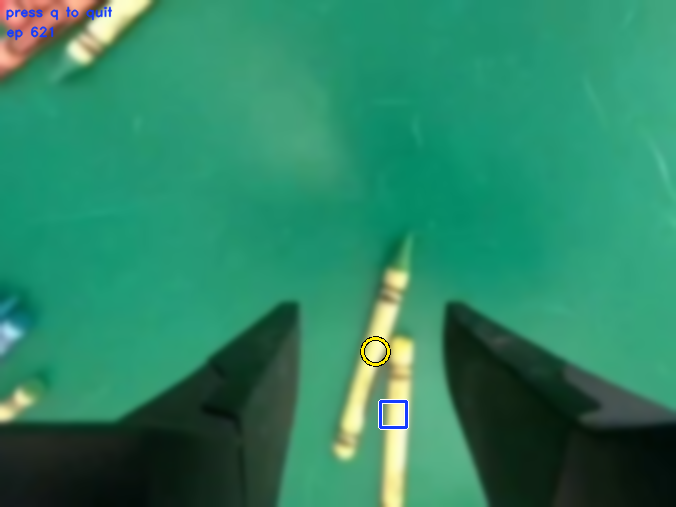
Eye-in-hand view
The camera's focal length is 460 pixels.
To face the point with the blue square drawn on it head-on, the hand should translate 1.1 cm right and 6.4 cm down.
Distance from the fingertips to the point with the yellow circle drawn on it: 6.6 cm.
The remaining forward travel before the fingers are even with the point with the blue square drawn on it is 4.5 cm.
